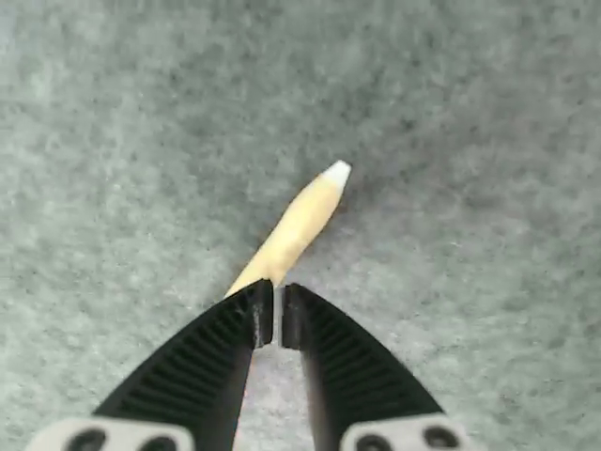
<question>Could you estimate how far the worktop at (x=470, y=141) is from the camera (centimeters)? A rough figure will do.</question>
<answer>12</answer>
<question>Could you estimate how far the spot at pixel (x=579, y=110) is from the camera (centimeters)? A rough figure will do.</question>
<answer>11</answer>
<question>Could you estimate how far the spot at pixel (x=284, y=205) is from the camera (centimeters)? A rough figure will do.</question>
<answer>13</answer>
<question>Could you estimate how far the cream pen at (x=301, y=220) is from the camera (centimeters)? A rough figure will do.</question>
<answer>12</answer>
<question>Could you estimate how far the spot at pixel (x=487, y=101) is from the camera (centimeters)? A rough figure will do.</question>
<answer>11</answer>
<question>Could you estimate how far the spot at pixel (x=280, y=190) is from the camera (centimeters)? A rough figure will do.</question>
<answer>13</answer>
